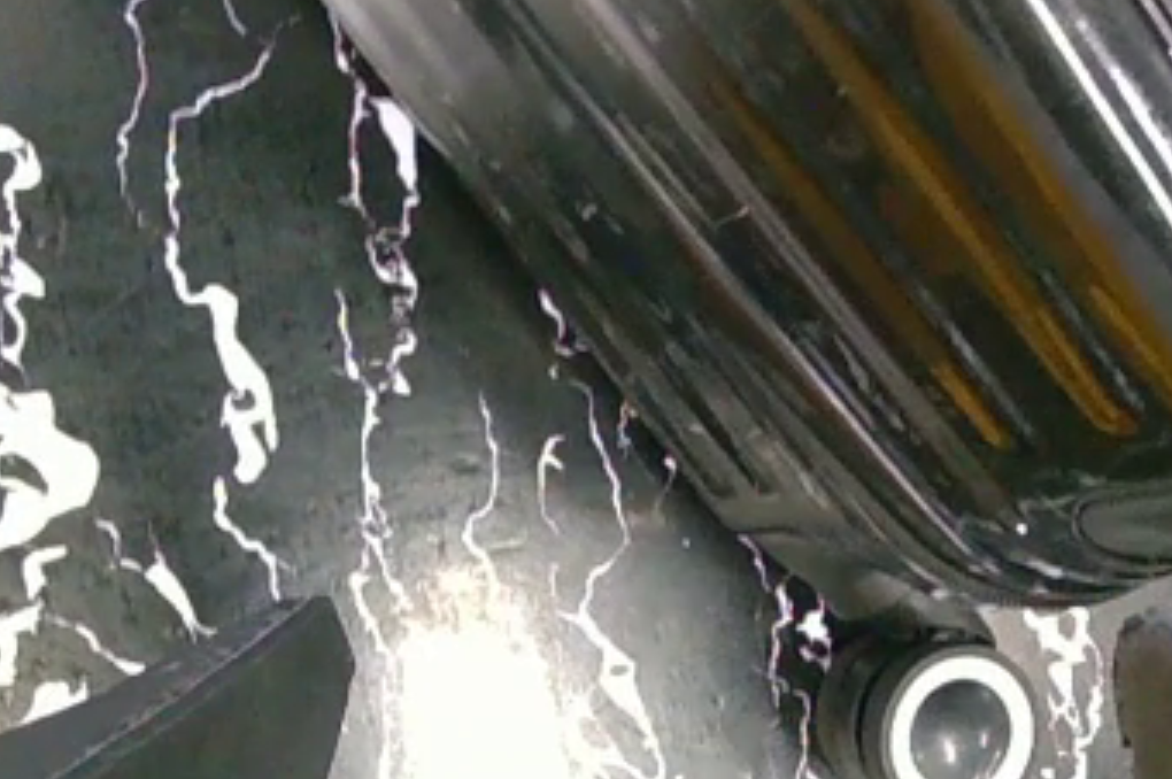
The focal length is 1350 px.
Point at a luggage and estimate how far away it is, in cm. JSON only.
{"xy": [1084, 81], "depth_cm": 19.9}
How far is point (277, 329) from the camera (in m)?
0.37
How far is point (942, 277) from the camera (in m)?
0.24
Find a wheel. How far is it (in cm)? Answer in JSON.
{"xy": [928, 725], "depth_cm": 38.6}
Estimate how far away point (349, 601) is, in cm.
36.8
